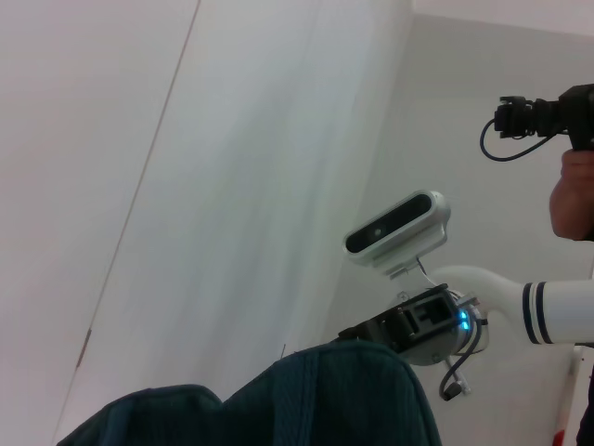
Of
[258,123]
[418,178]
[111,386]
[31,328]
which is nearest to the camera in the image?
[31,328]

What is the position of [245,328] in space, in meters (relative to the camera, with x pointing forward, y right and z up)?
(1.082, -0.087, -0.196)

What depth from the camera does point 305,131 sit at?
3.777 feet

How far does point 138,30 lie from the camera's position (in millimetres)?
605

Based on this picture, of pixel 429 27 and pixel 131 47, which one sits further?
pixel 429 27

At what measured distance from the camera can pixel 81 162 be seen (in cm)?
56.7

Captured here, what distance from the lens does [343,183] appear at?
60.24 inches

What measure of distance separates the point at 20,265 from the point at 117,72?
0.216m

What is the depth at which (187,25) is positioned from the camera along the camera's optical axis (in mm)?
685

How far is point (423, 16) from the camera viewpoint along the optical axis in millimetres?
1865

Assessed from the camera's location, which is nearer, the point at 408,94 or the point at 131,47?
the point at 131,47

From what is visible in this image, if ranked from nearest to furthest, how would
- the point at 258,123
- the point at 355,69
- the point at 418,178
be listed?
the point at 258,123 → the point at 355,69 → the point at 418,178

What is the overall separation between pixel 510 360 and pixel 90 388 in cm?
125.8

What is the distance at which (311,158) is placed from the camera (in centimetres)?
122.1

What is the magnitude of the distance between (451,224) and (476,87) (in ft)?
1.467

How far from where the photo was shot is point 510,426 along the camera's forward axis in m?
1.543

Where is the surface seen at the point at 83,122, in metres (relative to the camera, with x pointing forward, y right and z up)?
(0.558, -0.204, 0.102)

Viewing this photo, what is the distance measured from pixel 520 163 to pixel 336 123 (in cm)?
67.9

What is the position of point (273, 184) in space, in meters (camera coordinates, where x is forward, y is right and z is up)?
(1.052, -0.033, 0.078)

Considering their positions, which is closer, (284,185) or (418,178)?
(284,185)

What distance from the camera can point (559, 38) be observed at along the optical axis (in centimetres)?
176.3

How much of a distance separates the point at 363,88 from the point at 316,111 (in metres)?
0.363

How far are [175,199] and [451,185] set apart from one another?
3.834 ft
